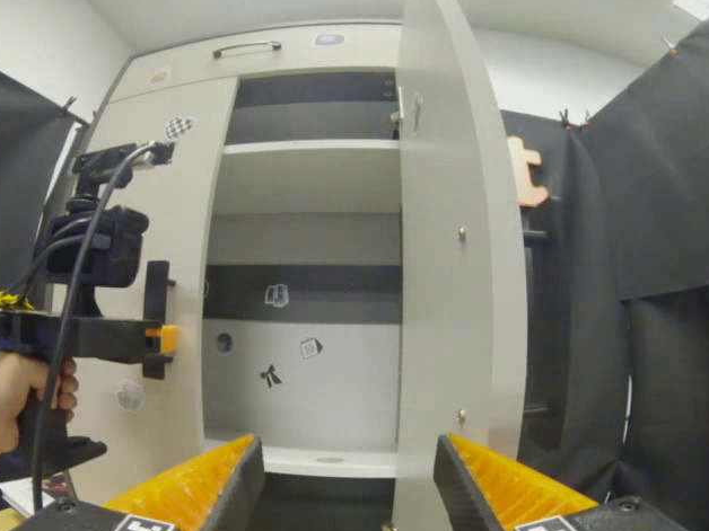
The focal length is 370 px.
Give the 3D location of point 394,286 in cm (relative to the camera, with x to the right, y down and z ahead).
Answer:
(7.2, 4.3, 63.9)

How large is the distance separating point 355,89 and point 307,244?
1.061ft

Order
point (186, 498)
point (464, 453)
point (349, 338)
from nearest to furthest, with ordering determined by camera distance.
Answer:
point (186, 498) → point (464, 453) → point (349, 338)

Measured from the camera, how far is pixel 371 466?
0.363m

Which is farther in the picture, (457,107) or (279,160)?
(279,160)

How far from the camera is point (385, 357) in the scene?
621mm

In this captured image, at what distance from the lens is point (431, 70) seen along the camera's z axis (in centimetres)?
21.4

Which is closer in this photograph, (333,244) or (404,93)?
(404,93)

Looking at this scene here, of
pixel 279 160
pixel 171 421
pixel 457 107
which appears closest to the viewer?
pixel 457 107

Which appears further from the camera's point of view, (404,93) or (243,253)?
(243,253)

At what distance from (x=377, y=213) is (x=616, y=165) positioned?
2.598 feet

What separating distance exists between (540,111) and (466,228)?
1.275 metres

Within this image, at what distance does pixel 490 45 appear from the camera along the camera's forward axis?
123.6 centimetres

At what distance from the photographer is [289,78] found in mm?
459

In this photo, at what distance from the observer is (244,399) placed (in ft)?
2.031

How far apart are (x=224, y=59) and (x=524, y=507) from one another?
642 millimetres

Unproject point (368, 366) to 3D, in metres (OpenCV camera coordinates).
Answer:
(0.026, 0.205, 0.620)

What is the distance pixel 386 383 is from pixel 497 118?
1.865ft

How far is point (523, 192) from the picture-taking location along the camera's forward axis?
100.1 centimetres

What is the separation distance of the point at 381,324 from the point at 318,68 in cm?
48.7

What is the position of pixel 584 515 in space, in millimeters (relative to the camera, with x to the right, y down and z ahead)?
(59, 68, 55)

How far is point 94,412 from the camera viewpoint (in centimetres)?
32.2

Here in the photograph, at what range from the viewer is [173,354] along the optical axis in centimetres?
33.6
